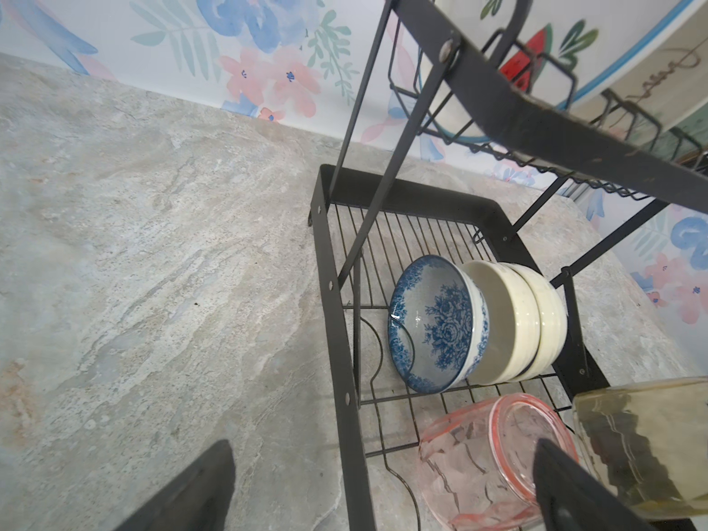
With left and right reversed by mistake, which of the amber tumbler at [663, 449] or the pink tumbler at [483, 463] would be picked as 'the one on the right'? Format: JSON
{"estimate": "the pink tumbler"}
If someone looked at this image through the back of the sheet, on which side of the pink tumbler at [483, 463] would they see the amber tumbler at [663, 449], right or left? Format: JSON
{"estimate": "left"}
